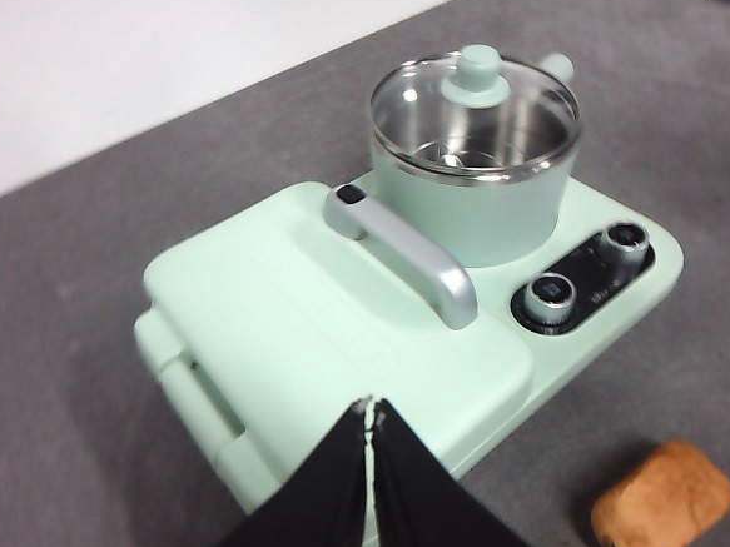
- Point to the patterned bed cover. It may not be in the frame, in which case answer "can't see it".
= can't see it
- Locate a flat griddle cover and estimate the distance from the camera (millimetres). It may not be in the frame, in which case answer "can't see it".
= <274, 321>, 377 mm
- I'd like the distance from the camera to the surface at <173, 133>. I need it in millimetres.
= 705
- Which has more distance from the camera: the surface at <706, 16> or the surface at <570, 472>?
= surface at <706, 16>
